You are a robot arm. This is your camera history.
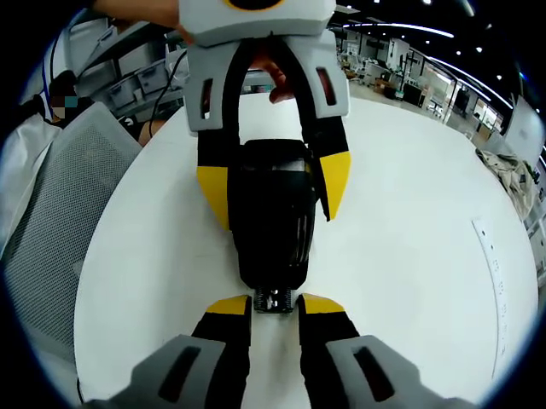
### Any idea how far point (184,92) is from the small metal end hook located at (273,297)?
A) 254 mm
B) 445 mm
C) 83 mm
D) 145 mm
D)

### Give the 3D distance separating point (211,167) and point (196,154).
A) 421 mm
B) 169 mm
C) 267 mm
B)

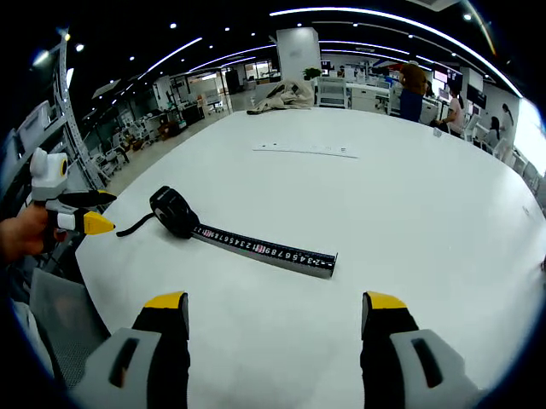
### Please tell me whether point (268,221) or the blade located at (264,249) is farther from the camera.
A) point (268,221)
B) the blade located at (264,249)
A)

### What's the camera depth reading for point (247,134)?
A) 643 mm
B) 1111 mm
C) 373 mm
A)

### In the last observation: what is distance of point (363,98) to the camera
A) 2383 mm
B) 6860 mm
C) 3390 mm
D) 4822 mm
A)

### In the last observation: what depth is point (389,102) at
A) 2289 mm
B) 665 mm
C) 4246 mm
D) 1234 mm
A)

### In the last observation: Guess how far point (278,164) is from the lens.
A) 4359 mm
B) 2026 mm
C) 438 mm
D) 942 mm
C)

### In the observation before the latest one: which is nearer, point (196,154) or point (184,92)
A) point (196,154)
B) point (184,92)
B)

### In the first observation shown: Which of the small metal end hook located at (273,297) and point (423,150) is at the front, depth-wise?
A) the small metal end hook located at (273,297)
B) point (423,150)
A)

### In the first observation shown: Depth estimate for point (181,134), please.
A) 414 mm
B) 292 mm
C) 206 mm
B)

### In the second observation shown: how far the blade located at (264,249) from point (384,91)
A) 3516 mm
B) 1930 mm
A)

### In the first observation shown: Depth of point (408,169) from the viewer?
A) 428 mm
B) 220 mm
B)

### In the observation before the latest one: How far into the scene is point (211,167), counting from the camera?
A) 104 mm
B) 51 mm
A)

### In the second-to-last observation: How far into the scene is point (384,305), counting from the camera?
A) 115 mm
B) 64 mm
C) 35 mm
A)

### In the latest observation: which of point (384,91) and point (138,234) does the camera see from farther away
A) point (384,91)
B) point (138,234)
A)

